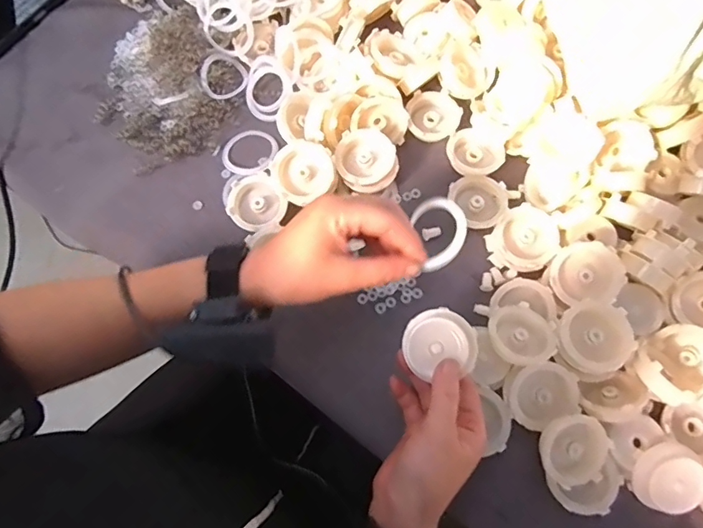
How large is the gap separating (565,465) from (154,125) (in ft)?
1.622

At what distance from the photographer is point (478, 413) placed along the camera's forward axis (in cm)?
34.9

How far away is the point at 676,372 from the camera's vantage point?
0.403 metres

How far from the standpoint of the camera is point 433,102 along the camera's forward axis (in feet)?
1.641

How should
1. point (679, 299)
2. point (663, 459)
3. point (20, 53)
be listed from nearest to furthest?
point (663, 459), point (679, 299), point (20, 53)

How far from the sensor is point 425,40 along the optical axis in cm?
50.7

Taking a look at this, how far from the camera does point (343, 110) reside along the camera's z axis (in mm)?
461

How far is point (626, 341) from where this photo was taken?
384 millimetres

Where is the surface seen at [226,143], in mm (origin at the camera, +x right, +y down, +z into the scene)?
(-126, -122, 498)

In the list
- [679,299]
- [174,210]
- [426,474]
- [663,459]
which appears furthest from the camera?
[174,210]

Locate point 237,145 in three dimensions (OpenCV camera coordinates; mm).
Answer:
(-115, -120, 499)

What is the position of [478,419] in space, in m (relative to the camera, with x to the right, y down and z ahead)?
(0.089, 0.108, 0.346)

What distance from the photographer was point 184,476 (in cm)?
42.6

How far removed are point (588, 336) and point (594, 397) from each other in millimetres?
54

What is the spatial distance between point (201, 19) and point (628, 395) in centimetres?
53.2

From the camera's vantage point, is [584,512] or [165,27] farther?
[165,27]

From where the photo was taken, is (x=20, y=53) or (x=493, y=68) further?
(x=20, y=53)

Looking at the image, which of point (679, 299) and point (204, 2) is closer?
point (679, 299)

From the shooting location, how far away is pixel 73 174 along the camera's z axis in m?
0.505

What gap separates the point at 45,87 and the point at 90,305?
0.343m

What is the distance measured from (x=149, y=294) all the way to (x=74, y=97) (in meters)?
0.323

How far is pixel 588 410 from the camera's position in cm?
38.5

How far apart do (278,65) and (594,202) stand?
32.4 cm
